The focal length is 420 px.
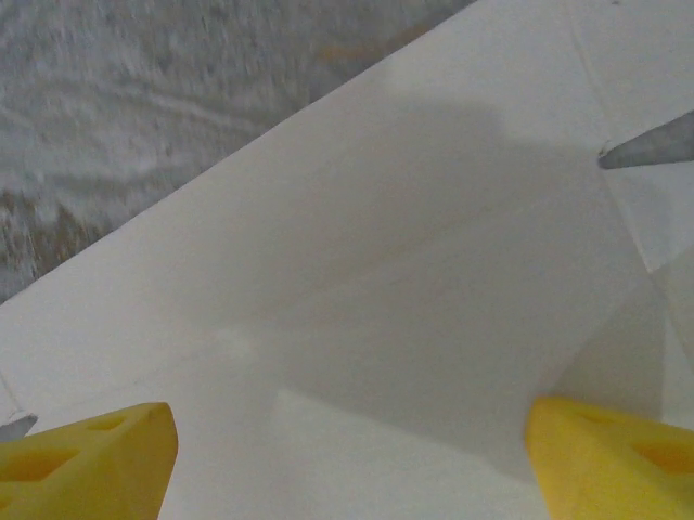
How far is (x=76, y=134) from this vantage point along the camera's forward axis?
0.415 feet

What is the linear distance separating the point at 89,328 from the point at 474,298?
0.394 ft

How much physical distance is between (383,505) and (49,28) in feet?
0.545

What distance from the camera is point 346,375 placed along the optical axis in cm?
10.9

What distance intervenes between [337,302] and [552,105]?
0.065 meters

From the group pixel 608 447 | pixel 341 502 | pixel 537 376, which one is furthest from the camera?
pixel 341 502

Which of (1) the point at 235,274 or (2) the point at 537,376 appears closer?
(2) the point at 537,376

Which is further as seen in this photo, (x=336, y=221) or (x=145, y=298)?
(x=145, y=298)

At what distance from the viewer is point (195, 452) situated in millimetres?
129

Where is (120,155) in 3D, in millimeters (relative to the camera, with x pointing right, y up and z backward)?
(-66, 31, -122)

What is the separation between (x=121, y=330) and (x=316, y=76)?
96 millimetres

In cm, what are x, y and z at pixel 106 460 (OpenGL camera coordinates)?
(-4.0, -3.3, -7.0)

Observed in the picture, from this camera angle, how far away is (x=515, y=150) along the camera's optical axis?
0.294 feet

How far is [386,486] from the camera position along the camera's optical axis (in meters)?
0.110

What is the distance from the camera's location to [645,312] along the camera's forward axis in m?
0.084

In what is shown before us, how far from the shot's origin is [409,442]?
0.106 m

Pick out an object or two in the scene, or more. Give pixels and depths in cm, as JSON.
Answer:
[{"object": "bare cardboard", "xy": [412, 271], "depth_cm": 10.0}]

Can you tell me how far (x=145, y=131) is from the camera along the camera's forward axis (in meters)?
0.119
